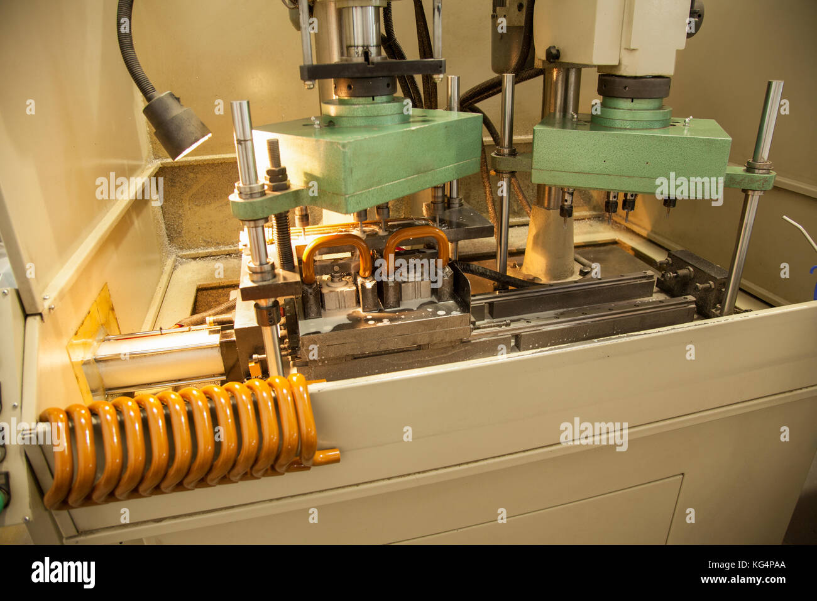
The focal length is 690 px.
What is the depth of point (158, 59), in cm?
174.3
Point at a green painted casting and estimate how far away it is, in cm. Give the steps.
Pixel: (375, 156)
Opposite edges: (259, 159), (479, 148)
Size in the image = sqrt((479 - 259)^2 + (159 - 148)^2) = 220 px
Real size: about 33.3 cm
Depth = focal length * real size / size in the image = 690 * 33.3 / 220 = 104.4 cm
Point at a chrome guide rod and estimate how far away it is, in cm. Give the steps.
Pixel: (751, 195)
Opposite edges: (727, 314), (776, 82)
Size in the image = sqrt((776 - 727)^2 + (314 - 82)^2) = 237 px
Real size: about 40.9 cm
Depth = focal length * real size / size in the image = 690 * 40.9 / 237 = 119.1 cm
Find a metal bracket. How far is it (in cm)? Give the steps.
Pixel: (372, 70)
Opposite edges: (301, 73), (444, 66)
Size in the image = sqrt((444 - 301)^2 + (73 - 66)^2) = 143 px
Real size: about 22.2 cm
Depth = focal length * real size / size in the image = 690 * 22.2 / 143 = 107.1 cm
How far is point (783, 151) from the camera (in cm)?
151.5
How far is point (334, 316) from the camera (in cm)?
113.1
